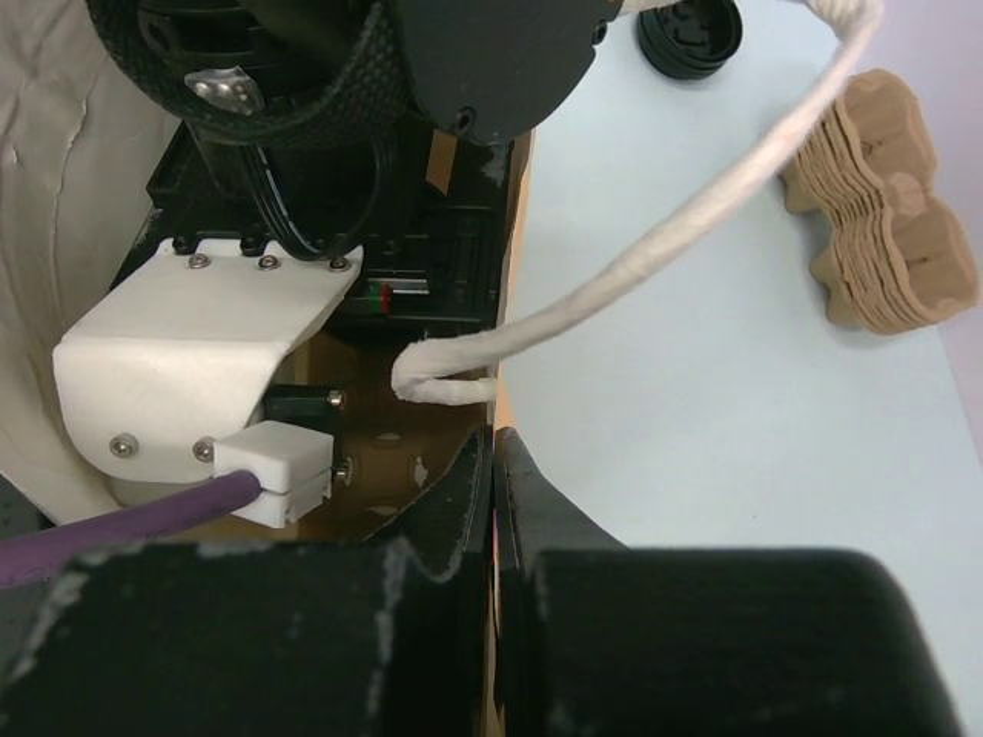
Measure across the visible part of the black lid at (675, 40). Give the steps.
Physical size ≈ 9.2 cm
Edges: (638, 40), (741, 40)
Size in the image = 741 - 638 = 103 px
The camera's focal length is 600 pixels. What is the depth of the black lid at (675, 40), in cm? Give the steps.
Depth = focal length × physical size / size in the image = 600 × 9.2 / 103 = 53.6 cm
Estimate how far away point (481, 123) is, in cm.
10.6
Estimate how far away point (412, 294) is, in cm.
17.8
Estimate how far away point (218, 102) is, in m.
0.10
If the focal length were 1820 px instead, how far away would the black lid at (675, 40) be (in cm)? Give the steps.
Depth = focal length × physical size / size in the image = 1820 × 9.2 / 103 = 162.6 cm
